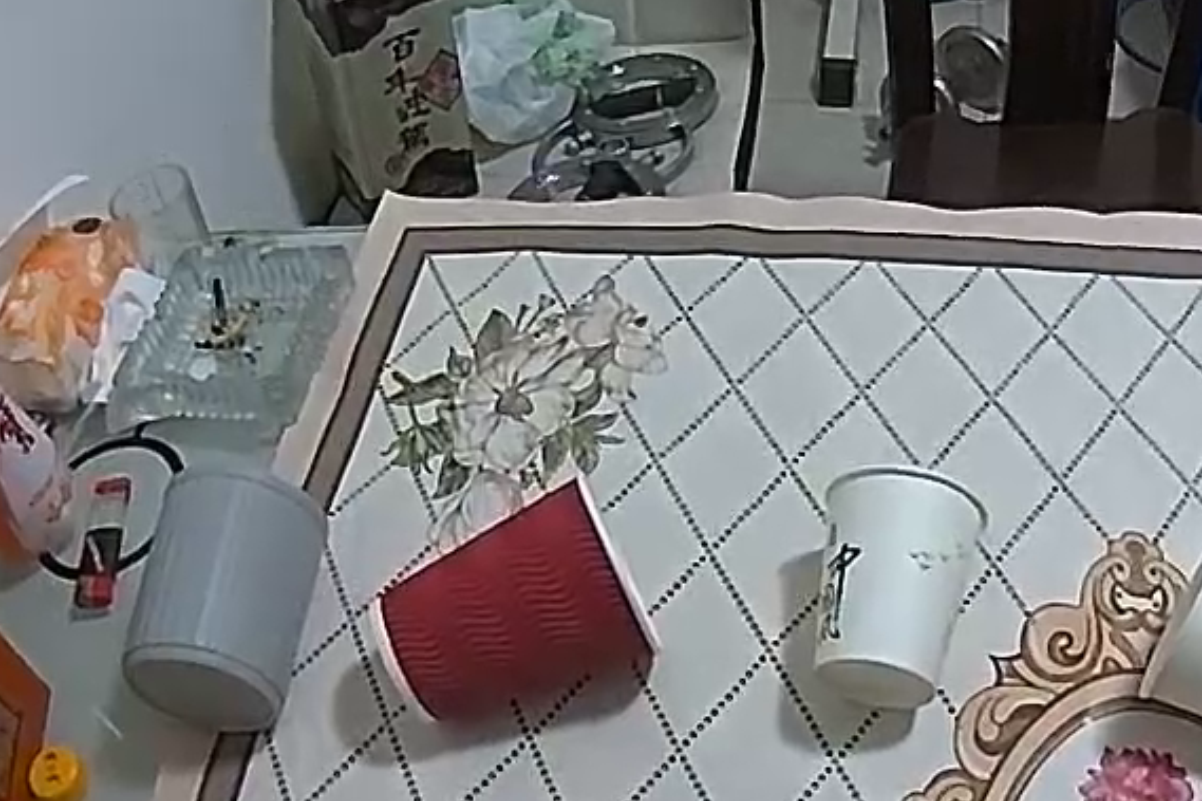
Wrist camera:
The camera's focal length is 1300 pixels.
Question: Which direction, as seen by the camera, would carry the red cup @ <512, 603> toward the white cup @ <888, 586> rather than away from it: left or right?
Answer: right

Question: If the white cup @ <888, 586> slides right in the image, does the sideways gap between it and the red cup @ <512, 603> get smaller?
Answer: no

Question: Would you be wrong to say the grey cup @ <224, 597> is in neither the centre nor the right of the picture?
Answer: no

